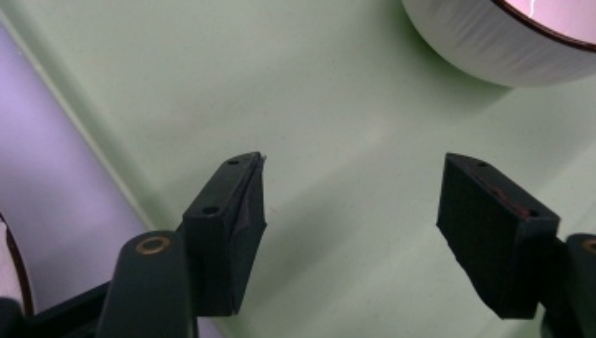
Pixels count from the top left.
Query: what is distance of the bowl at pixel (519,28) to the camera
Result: 16.2 cm
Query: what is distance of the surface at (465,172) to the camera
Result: 9.1 cm
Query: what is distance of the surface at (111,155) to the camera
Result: 18.9 cm
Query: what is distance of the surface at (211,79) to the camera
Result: 21.2 cm
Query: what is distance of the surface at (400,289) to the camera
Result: 20.2 cm
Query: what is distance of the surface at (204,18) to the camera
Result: 22.0 cm
